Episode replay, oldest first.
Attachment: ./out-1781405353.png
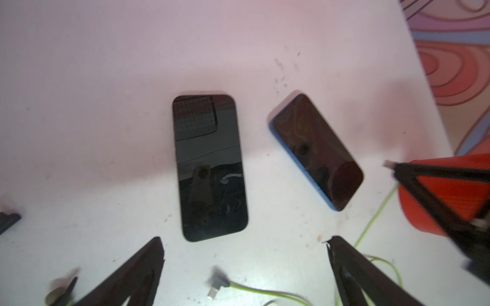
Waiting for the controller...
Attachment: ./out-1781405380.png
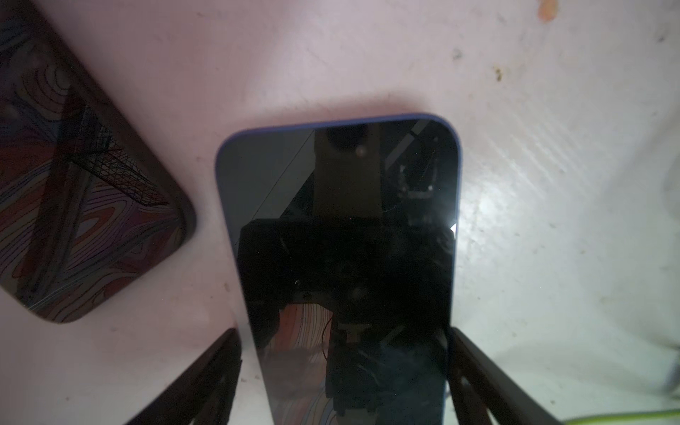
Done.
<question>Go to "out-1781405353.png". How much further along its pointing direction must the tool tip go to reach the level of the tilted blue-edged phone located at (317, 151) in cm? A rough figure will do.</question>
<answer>Approx. 14 cm.</answer>
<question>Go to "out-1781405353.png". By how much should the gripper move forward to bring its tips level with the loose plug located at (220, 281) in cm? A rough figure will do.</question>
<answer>I'd say 4 cm.</answer>
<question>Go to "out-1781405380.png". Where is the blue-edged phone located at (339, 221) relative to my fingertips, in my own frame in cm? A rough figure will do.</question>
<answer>Approximately 0 cm to the left, 5 cm up and 0 cm forward.</answer>
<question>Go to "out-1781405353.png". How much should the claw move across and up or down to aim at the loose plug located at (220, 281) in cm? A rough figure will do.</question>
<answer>It needs 3 cm to the left and 11 cm down.</answer>
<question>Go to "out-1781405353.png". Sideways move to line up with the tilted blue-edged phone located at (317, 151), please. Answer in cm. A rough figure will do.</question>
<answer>10 cm to the right, approximately.</answer>
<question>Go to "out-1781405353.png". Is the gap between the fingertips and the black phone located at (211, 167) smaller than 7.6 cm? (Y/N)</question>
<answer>N</answer>
